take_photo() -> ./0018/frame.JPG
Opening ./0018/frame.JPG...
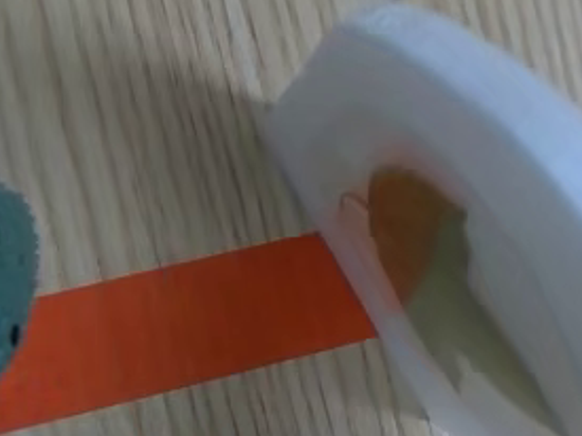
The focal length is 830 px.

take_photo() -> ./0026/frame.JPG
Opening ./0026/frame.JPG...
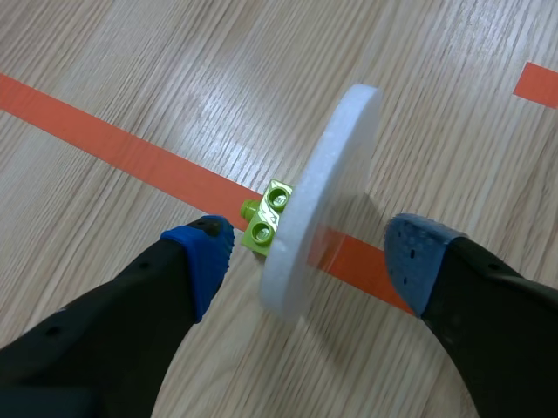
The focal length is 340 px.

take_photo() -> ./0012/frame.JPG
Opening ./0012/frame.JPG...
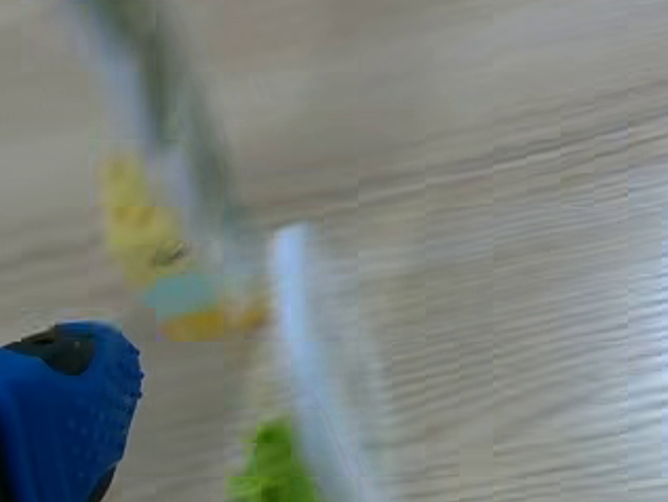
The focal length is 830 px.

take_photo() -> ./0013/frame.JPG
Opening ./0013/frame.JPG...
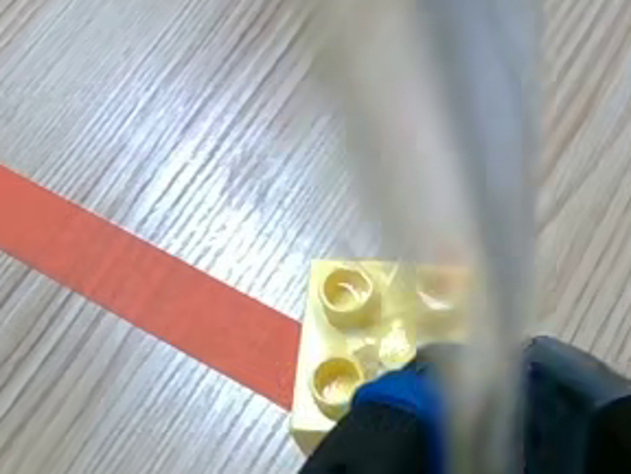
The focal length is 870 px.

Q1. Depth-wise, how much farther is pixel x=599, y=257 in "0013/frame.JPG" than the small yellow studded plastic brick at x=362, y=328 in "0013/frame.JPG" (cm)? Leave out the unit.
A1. 4.1

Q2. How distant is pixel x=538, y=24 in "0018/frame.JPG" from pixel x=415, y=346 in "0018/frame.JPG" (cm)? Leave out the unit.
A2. 6.7

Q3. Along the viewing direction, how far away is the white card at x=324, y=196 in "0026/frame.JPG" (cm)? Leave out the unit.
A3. 8.0

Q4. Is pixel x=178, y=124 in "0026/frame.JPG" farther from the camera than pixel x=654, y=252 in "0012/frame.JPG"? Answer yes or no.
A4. No.

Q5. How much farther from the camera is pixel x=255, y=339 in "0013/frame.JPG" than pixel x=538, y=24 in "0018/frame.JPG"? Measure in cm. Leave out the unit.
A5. 6.3

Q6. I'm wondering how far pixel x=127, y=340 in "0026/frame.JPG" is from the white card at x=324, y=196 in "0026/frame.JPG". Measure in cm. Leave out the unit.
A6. 5.7

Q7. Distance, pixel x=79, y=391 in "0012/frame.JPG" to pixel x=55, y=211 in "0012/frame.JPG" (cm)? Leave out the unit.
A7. 25.3

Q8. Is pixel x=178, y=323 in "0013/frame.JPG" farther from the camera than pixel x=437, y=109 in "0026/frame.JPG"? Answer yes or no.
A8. Yes.

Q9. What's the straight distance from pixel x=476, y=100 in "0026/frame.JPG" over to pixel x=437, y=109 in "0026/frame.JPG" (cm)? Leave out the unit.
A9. 1.9

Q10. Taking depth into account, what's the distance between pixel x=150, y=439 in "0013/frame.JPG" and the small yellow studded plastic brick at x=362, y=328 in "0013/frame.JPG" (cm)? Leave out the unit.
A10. 7.0

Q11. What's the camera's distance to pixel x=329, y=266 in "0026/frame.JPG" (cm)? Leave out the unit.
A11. 15.9

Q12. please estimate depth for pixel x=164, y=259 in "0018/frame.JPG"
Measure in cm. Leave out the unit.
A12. 14.5

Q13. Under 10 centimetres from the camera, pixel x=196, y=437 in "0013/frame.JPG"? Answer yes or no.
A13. No.

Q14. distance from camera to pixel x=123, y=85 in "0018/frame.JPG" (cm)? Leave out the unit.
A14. 14.6

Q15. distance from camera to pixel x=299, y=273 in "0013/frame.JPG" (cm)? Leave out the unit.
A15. 22.4

